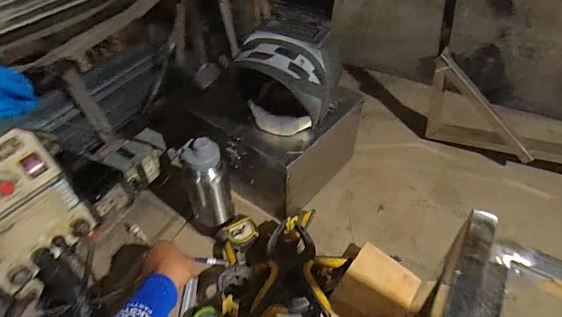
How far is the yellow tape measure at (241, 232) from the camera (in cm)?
78.5
